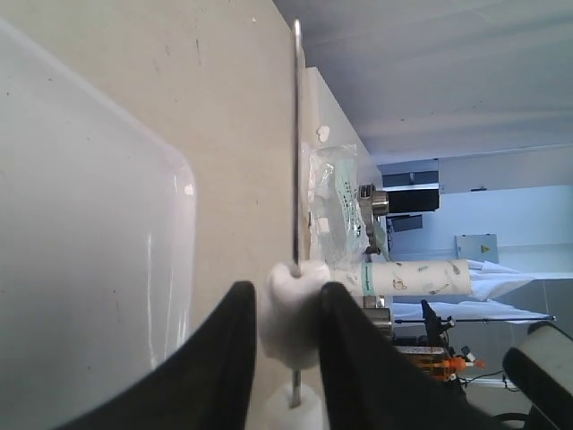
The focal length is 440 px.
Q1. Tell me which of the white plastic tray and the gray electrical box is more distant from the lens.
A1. the gray electrical box

